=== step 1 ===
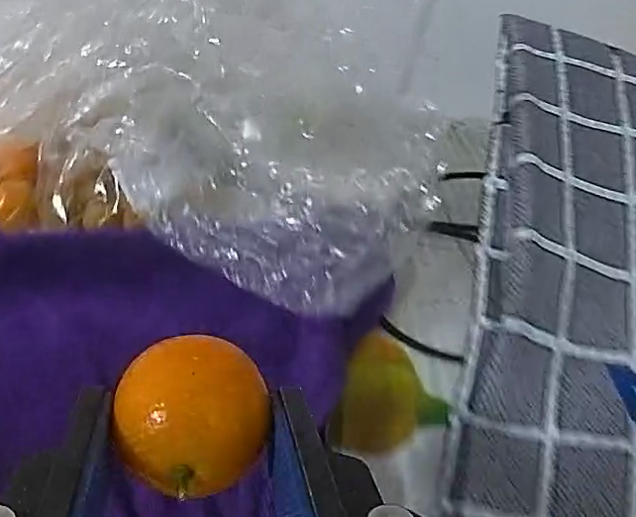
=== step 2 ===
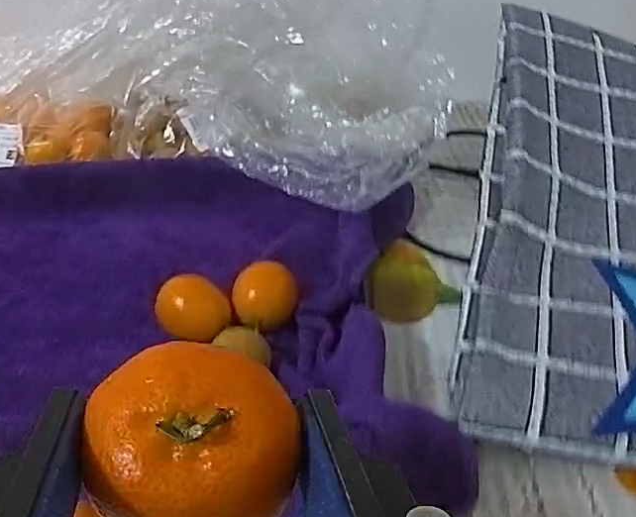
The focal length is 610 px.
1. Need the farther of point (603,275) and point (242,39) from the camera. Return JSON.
{"answer": "point (242,39)"}
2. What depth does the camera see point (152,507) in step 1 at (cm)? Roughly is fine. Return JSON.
{"answer_cm": 22}
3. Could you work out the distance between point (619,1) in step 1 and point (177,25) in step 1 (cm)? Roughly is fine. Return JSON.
{"answer_cm": 36}
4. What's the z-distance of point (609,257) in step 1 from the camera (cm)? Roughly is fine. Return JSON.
{"answer_cm": 27}
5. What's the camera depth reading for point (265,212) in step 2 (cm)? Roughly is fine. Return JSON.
{"answer_cm": 36}
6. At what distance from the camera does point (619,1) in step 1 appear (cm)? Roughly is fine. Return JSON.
{"answer_cm": 43}
